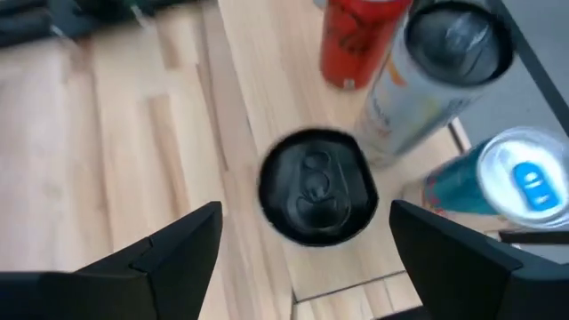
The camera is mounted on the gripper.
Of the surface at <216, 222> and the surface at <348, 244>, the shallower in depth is the surface at <216, 222>.
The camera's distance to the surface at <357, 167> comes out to 0.128 metres.
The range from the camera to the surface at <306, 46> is 0.329 metres.
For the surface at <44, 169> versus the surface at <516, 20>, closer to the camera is the surface at <44, 169>.
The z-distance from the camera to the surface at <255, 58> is 0.329 metres.
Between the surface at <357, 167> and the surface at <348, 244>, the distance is 0.161 metres.
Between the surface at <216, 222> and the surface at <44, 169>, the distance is 0.372 metres.
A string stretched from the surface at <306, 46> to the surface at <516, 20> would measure 1.577 metres.
